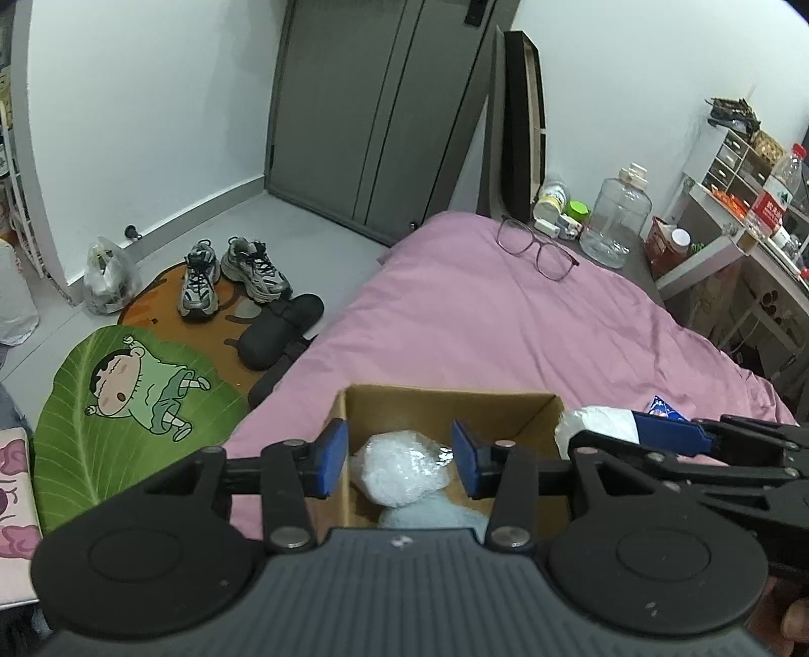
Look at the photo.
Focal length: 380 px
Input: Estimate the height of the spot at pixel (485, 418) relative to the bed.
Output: about 6.6 centimetres
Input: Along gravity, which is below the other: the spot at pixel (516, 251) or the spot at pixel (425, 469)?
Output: the spot at pixel (516, 251)
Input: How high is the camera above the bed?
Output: about 28.0 centimetres
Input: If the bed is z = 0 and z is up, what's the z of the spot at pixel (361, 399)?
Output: about 8.5 centimetres
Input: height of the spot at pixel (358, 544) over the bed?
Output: about 21.3 centimetres
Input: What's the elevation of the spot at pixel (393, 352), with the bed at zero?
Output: about 0.0 centimetres
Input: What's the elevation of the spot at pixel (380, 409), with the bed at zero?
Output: about 7.6 centimetres
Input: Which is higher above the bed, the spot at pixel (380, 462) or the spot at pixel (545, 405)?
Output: the spot at pixel (545, 405)
